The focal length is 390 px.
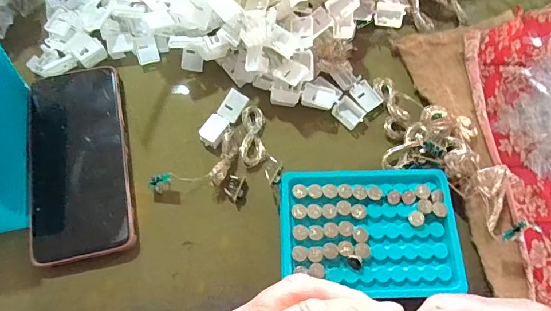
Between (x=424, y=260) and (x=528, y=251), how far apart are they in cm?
8.6

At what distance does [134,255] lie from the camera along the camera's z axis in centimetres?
31.0

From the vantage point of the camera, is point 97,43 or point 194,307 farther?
point 97,43

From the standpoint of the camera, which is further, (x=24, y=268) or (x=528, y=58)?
(x=528, y=58)

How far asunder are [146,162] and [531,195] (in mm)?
322

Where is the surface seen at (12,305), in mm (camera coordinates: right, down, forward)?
(-197, 112, 295)

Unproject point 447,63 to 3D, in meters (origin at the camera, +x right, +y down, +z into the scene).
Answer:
(0.161, -0.085, 0.369)

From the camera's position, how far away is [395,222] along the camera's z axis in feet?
1.001

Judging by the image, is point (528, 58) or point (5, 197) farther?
point (528, 58)

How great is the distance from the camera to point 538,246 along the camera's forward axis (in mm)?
309

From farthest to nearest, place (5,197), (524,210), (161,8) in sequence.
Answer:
(161,8) > (524,210) > (5,197)

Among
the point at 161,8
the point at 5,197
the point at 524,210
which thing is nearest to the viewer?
the point at 5,197

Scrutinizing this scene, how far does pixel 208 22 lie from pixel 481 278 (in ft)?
1.007

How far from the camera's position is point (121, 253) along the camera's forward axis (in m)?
0.309

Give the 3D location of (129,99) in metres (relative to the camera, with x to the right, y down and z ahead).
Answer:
(-0.134, -0.051, 0.361)

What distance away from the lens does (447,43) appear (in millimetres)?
373

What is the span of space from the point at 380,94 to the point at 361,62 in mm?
44

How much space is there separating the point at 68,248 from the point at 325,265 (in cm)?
23.7

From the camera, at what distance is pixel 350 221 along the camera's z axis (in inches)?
11.82

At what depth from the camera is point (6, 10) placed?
14.31 inches

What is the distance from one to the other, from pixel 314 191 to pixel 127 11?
9.27 inches

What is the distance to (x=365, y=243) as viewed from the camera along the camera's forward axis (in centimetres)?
29.2

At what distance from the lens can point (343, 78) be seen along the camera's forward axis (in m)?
0.370
